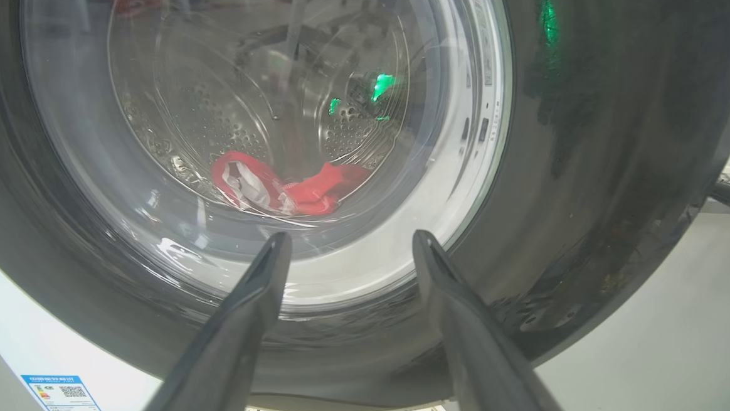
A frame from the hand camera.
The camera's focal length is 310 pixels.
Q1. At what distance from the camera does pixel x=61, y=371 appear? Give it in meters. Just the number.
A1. 0.333

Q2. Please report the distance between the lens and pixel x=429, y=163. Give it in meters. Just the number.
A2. 0.323

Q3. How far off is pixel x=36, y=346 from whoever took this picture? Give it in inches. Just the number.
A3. 12.0

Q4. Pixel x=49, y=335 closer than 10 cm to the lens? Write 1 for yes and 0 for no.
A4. 0

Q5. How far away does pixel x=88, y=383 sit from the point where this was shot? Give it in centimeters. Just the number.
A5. 35.1

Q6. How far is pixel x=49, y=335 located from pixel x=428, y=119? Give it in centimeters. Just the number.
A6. 46.8

